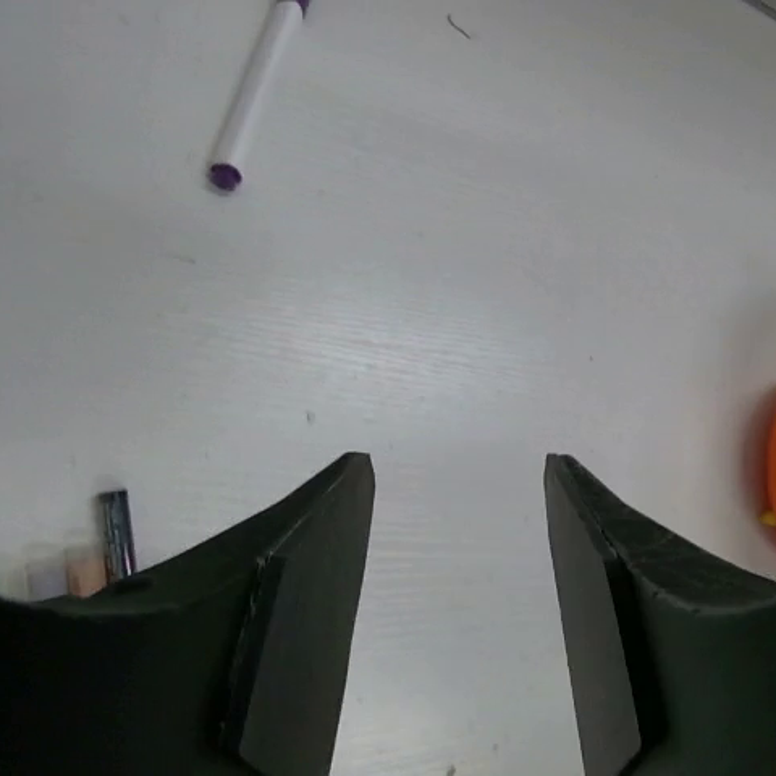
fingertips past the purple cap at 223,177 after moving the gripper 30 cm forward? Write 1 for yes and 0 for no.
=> 1
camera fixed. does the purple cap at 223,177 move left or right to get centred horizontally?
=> right
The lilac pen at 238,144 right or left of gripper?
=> left
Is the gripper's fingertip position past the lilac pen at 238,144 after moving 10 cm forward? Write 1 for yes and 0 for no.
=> 0
